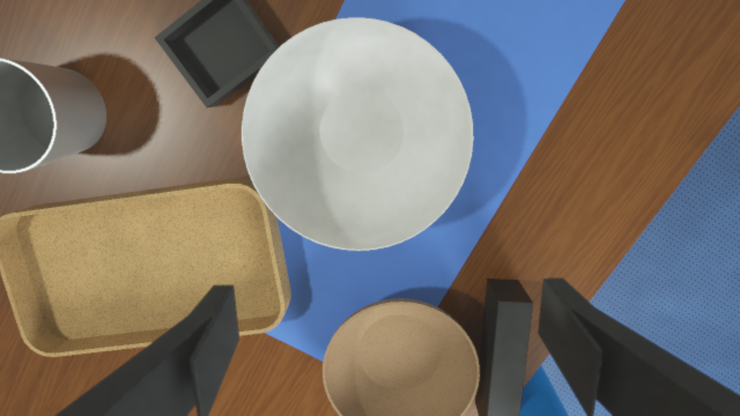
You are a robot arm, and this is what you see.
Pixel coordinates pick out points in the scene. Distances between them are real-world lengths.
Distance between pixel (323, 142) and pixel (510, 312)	0.26 m
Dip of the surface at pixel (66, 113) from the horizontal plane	88 degrees
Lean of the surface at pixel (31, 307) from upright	0 degrees
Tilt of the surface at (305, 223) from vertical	14 degrees
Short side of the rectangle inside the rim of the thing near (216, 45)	0.07 m
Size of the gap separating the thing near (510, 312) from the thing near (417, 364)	0.01 m
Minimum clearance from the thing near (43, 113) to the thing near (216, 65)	0.09 m
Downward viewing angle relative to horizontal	76 degrees
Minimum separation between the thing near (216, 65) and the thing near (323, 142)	0.03 m
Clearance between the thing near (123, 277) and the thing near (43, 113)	0.05 m
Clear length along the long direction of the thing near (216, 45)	0.08 m
